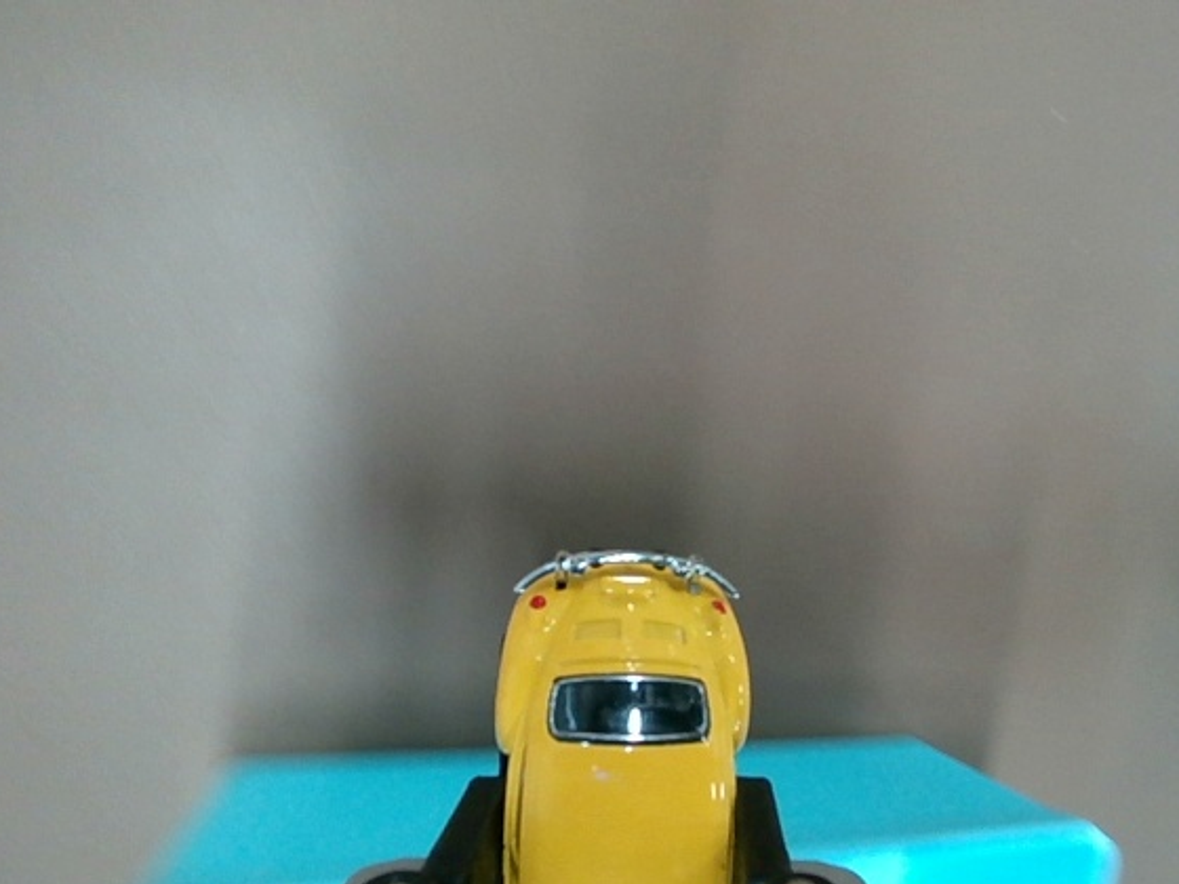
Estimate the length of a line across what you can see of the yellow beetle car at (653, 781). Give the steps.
Actual size: about 3.8 cm
Endpoints: (509, 779), (734, 783)
Apparent size = sqrt((734 - 509)^2 + (783 - 779)^2) = 225 px
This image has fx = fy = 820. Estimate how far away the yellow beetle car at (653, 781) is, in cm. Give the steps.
Depth = focal length * actual size / apparent size = 820 * 3.8 / 225 = 13.8 cm
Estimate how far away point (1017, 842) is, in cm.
28.0
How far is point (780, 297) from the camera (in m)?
0.33
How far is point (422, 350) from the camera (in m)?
0.29
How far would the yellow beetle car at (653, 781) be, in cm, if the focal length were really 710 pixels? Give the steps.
Depth = focal length * actual size / apparent size = 710 * 3.8 / 225 = 12.0 cm
